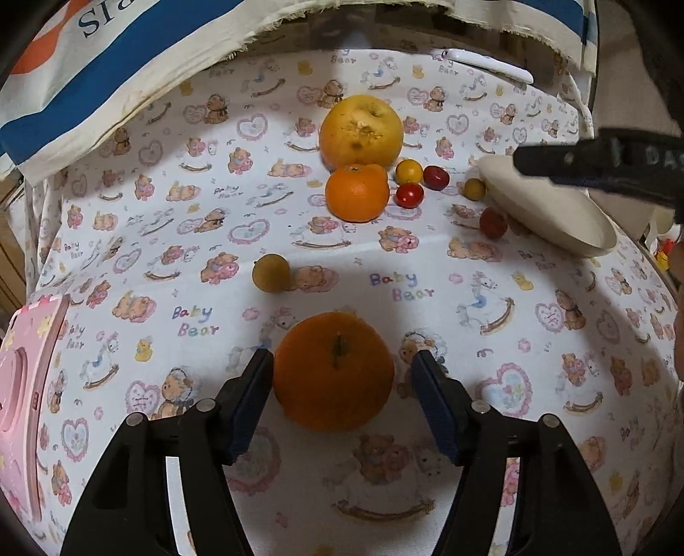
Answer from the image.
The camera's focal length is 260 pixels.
Q: Identify the one closer to the camera: the small olive fruit @ [271, 272] or pixel [287, 459].
A: pixel [287, 459]
Q: What's the distance to the counter @ [555, 342] from the camera position?
A: 12.5 centimetres
Q: Guess how far pixel [379, 356] is from the lens.
A: 9.5 centimetres
Q: What distance is the big yellow apple @ [361, 130] from the camera at?
A: 21.0 centimetres
Q: depth from camera for pixel [266, 370]
A: 9.6 centimetres
